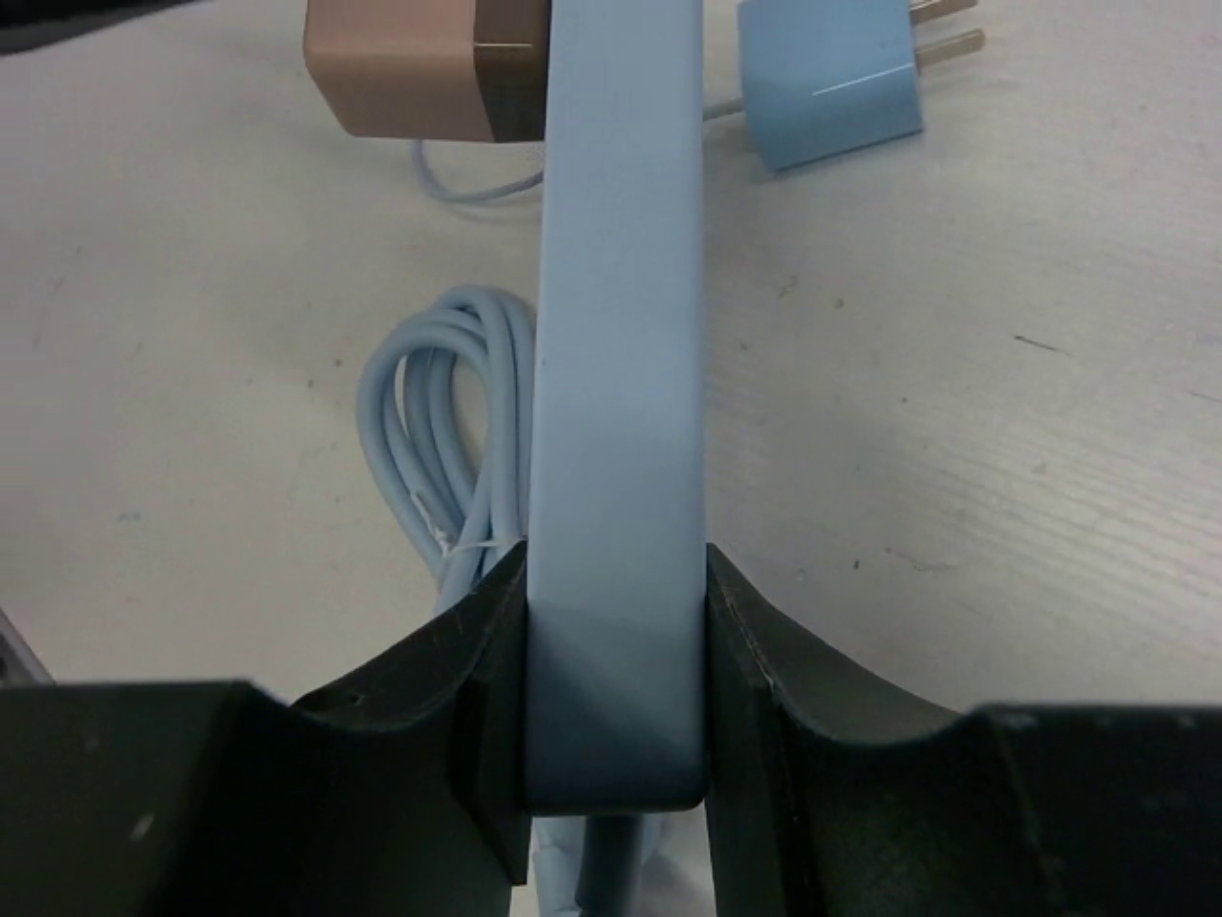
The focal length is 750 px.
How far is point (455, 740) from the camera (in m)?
0.073
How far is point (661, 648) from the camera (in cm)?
11.1
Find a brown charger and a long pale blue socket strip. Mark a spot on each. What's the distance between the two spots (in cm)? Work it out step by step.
Brown charger: at (401, 67), depth ≈ 13.2 cm
Long pale blue socket strip: at (617, 457), depth ≈ 11.4 cm
Difference in the image plane ≈ 7.9 cm
Depth difference = 13.2 - 11.4 = 1.8 cm
Straight-line distance = √(difference in the image plane² + depth difference²) = √(7.9² + 1.8²) = 8.1 cm
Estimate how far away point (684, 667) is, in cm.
11.1
